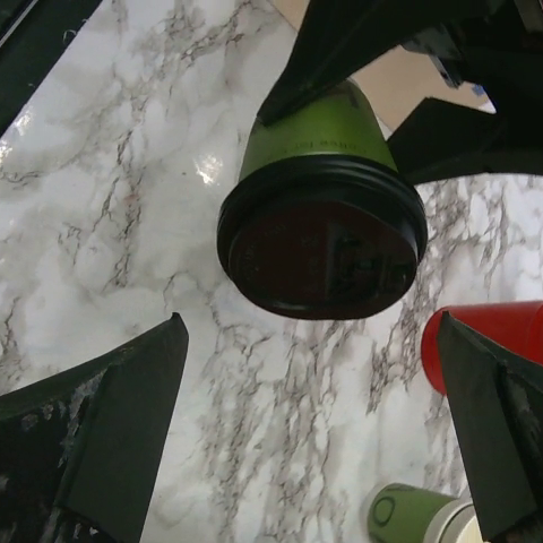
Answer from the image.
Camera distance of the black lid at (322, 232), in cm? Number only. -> 17.0
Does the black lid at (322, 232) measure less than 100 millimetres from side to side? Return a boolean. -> true
